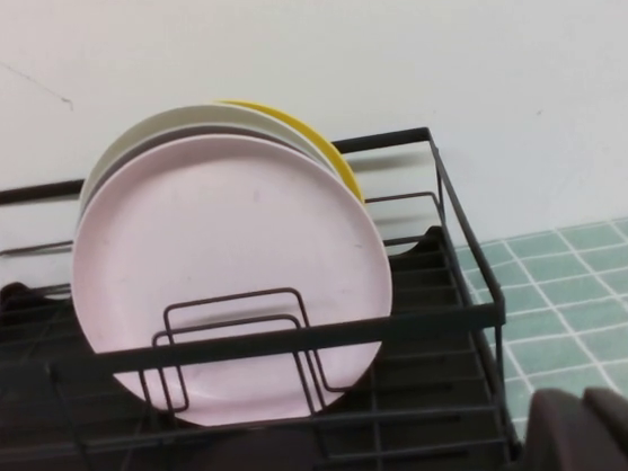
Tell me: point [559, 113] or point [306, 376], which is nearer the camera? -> point [306, 376]
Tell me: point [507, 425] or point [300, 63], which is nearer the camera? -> point [507, 425]
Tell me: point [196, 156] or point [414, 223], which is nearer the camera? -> point [196, 156]
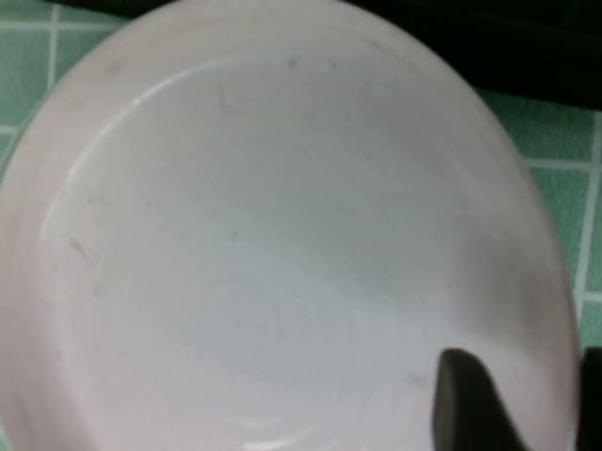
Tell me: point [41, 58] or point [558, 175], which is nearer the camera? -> point [558, 175]
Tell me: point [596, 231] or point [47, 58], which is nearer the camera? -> point [596, 231]
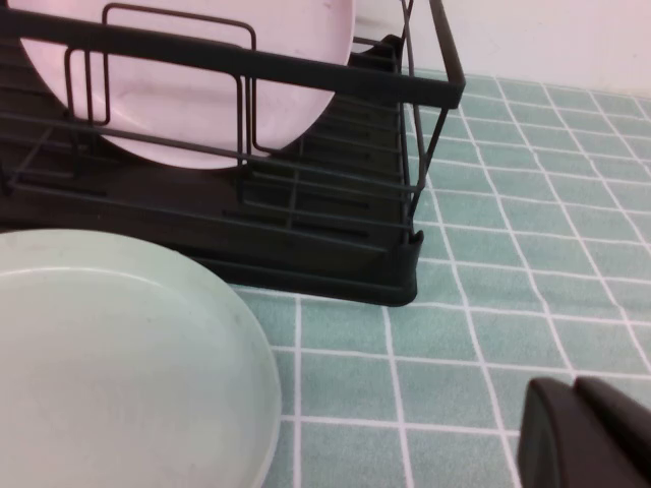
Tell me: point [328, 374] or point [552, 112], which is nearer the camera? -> point [328, 374]
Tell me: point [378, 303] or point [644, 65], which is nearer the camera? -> point [378, 303]
